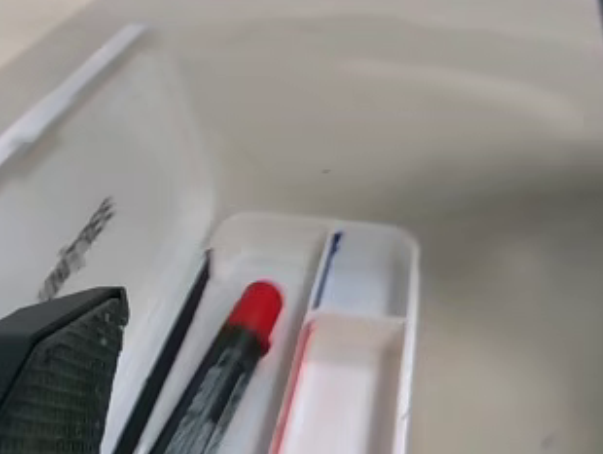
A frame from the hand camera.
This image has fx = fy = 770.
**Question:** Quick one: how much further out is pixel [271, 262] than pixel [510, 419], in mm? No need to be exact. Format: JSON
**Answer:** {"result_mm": 57}

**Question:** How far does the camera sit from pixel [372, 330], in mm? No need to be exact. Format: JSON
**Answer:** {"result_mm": 292}

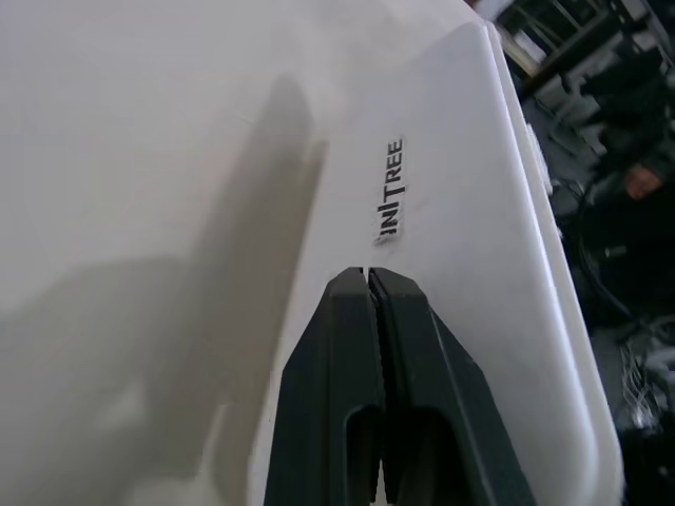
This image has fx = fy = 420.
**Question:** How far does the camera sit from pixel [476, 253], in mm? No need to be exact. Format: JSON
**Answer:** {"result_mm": 102}

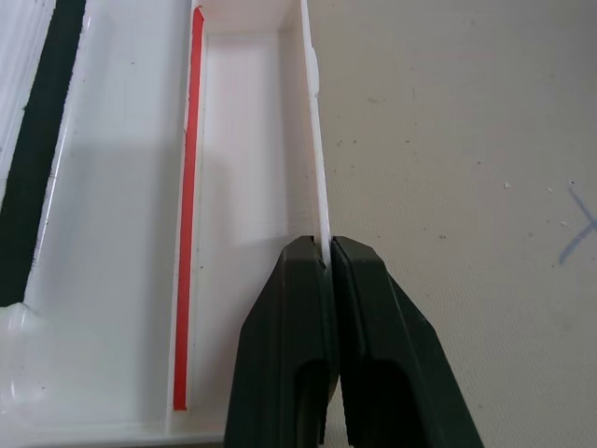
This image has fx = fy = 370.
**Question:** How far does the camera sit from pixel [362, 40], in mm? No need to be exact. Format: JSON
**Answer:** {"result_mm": 143}

